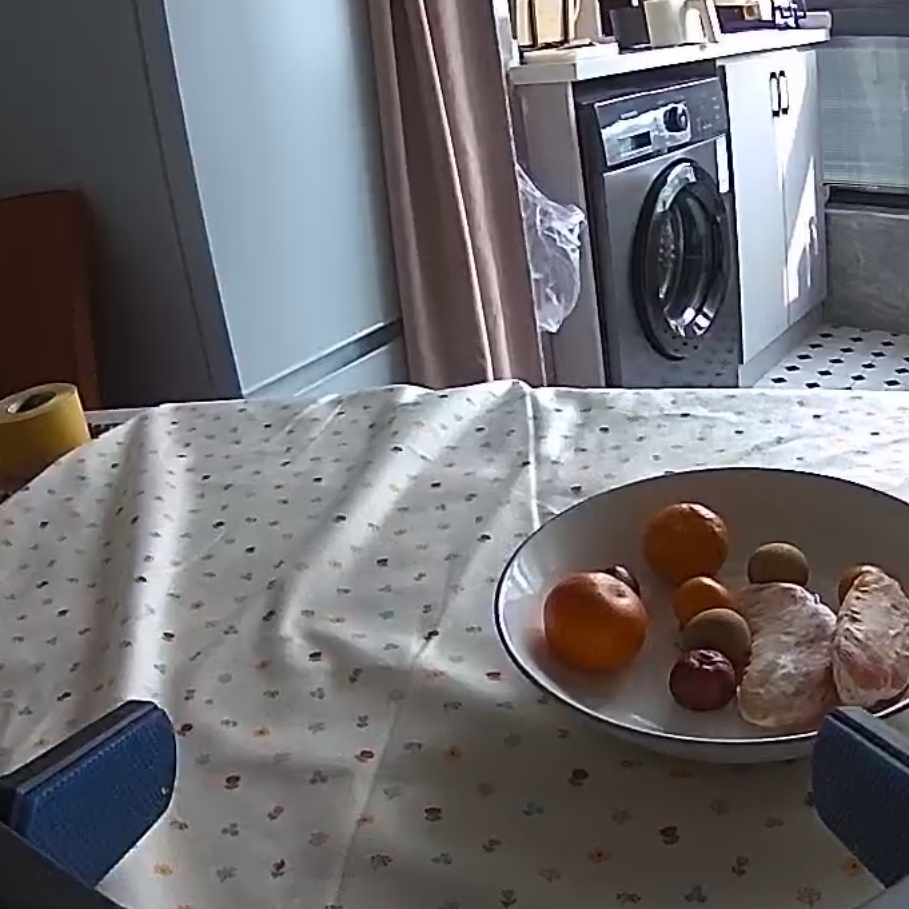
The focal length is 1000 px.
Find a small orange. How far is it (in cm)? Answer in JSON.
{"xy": [590, 613], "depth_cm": 39.9}
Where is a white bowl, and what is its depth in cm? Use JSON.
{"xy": [842, 522], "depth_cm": 45.7}
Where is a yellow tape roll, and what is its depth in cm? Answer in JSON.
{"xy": [34, 426], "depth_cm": 70.4}
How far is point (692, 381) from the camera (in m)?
2.21
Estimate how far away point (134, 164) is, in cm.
118.7
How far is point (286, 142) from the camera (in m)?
1.25
